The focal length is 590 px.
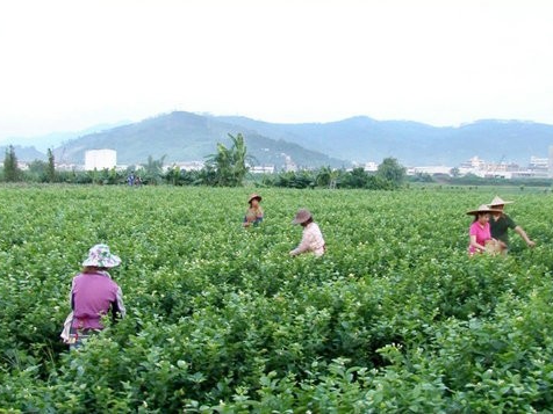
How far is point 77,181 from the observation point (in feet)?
175

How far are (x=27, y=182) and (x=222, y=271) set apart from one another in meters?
46.1

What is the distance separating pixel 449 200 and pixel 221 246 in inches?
882

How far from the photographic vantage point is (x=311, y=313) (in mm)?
4887

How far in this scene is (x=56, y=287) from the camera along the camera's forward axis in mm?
6109

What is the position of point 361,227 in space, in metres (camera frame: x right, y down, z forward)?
(2.00, 0.49, 14.11)

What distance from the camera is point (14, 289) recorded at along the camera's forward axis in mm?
5659

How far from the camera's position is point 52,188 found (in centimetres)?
3516

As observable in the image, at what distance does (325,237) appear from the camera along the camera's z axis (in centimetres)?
1197

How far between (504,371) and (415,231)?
967cm

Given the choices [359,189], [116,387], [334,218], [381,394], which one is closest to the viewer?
[381,394]

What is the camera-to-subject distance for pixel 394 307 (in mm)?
5359

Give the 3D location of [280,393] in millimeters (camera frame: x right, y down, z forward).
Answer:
(23, 1090, 3466)

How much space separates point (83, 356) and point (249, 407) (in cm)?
118

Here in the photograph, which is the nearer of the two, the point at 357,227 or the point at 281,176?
the point at 357,227

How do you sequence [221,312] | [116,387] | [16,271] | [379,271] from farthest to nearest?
1. [379,271]
2. [16,271]
3. [221,312]
4. [116,387]

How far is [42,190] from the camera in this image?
2995 centimetres

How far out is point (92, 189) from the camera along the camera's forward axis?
111ft

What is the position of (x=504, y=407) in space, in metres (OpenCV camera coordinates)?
(1.28, 1.13, 3.40)

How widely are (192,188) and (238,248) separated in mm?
30711

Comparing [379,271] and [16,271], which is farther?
[379,271]

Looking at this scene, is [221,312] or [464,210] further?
[464,210]

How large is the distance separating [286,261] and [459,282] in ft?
6.90
